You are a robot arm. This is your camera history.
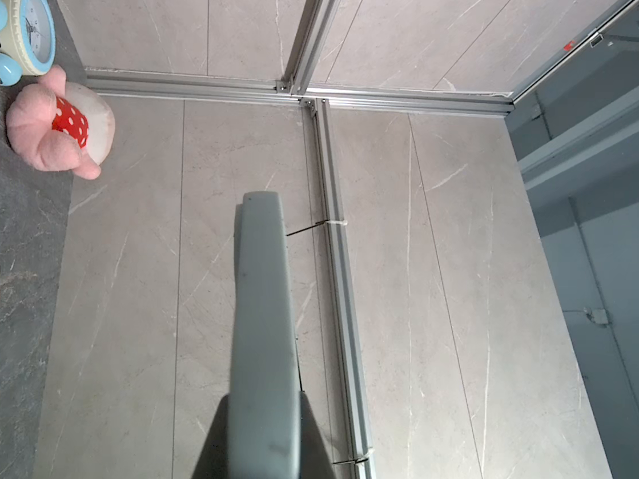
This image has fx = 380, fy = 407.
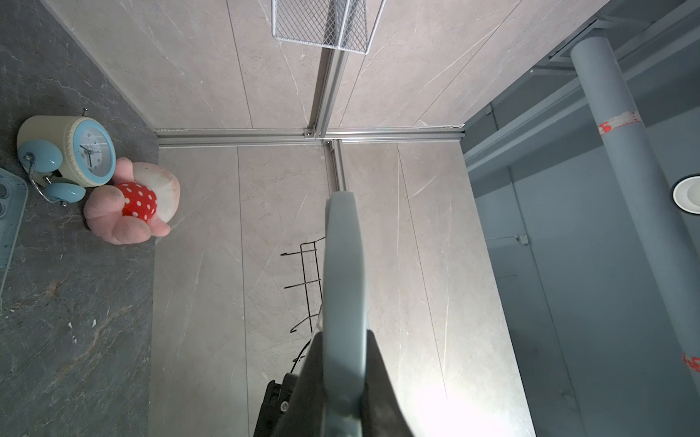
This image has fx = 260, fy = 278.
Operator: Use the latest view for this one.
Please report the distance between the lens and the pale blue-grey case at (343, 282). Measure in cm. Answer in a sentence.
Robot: From where the picture was taken, the pale blue-grey case at (343, 282) is about 6.8 centimeters away.
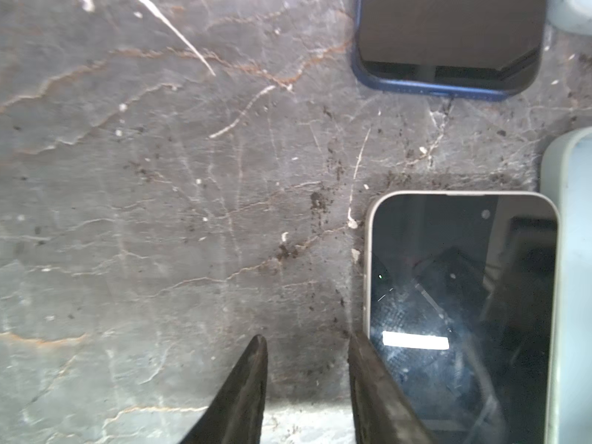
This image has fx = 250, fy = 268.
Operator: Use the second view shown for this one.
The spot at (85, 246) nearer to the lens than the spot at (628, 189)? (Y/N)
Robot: Y.
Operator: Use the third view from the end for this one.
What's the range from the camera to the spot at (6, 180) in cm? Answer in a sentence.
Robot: Along the camera's viewing axis, the spot at (6, 180) is 37.8 centimeters out.
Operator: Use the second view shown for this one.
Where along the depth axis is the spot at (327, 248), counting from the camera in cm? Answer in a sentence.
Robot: Along the camera's viewing axis, the spot at (327, 248) is 7.3 centimeters out.
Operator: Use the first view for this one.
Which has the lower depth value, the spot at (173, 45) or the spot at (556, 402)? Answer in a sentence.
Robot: Checking the spot at (173, 45) against the spot at (556, 402), the one with less depth is the spot at (173, 45).
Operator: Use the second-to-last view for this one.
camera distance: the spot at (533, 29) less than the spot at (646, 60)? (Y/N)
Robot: Y.
